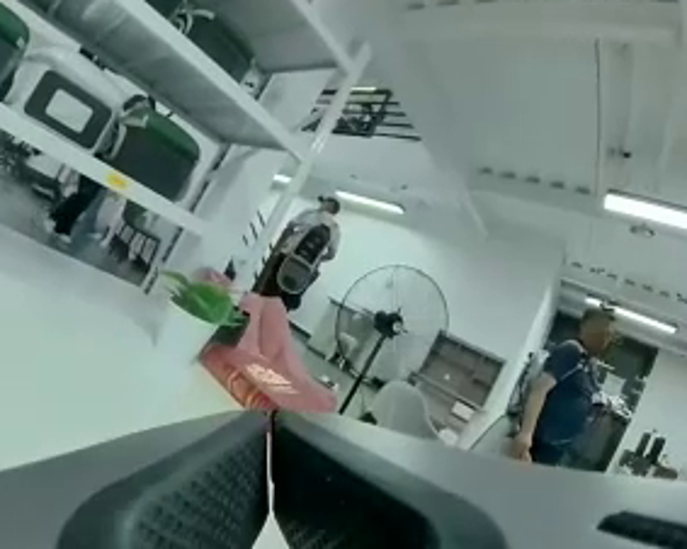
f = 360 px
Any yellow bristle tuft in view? no
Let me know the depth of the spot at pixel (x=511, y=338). 4.44 metres
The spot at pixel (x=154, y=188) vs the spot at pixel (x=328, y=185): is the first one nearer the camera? yes
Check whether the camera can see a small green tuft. yes
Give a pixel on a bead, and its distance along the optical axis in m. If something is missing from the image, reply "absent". absent
